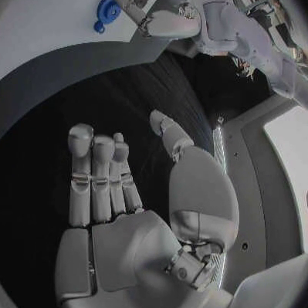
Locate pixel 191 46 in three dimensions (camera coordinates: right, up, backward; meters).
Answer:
(0.493, 1.071, -0.999)

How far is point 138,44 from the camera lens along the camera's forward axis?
13.23 inches

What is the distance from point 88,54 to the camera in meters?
0.193

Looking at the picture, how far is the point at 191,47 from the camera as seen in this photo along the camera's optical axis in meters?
1.004

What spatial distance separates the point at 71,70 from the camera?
182 millimetres

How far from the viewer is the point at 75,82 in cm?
22.5

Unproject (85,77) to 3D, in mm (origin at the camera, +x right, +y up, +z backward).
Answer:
(-217, 200, -255)

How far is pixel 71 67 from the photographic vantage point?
0.573 ft

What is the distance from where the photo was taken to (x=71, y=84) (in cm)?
21.6

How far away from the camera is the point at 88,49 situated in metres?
0.176

